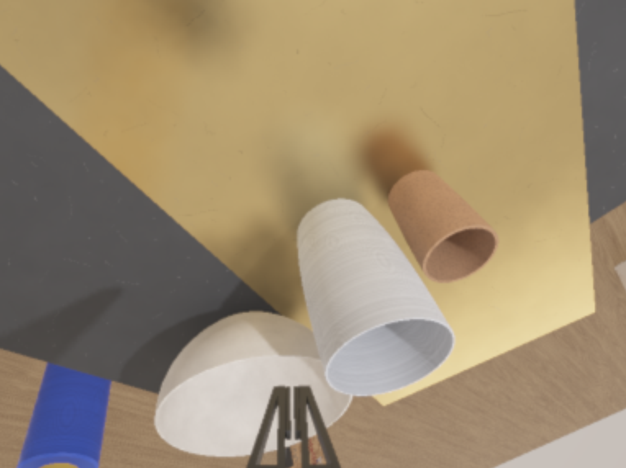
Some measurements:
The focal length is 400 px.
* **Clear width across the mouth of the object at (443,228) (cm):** 4.8 centimetres
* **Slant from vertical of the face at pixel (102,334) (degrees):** 90 degrees
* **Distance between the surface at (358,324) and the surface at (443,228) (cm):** 9.2 centimetres
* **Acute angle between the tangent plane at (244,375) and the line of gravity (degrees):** 46 degrees
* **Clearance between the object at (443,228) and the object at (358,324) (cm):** 0.5 centimetres
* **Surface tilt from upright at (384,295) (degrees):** 1 degree
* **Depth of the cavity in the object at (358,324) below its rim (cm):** 12.2 centimetres
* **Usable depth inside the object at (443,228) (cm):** 6.9 centimetres
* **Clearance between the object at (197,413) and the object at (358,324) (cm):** 2.3 centimetres
